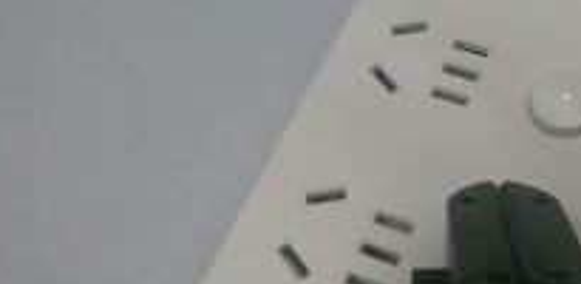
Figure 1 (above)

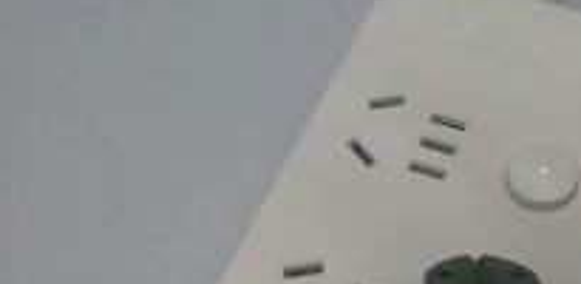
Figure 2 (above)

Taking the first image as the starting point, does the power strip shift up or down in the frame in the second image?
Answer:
down
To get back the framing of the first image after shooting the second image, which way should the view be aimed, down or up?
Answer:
down
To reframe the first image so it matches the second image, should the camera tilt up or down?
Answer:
up
